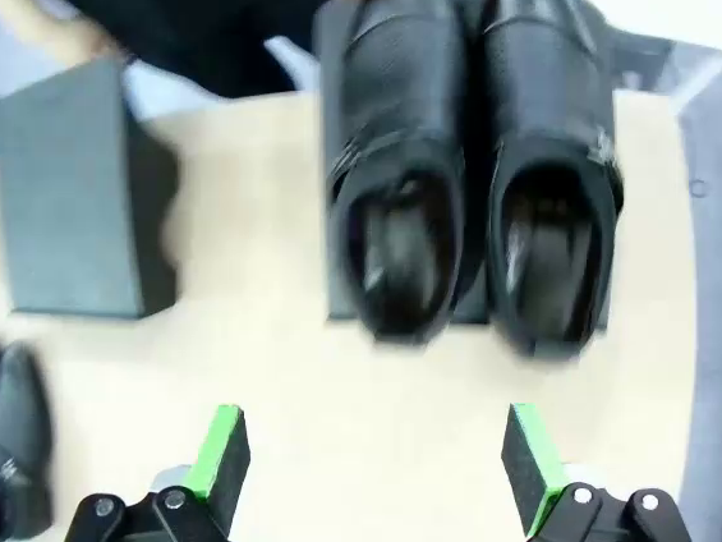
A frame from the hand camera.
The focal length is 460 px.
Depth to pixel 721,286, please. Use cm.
102.9 cm
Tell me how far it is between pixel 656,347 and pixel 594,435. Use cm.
9.3 cm
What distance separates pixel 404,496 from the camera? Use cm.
37.9 cm
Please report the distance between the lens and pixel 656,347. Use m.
0.341 m
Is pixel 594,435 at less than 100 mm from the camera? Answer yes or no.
no
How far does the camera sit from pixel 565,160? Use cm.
20.9 cm
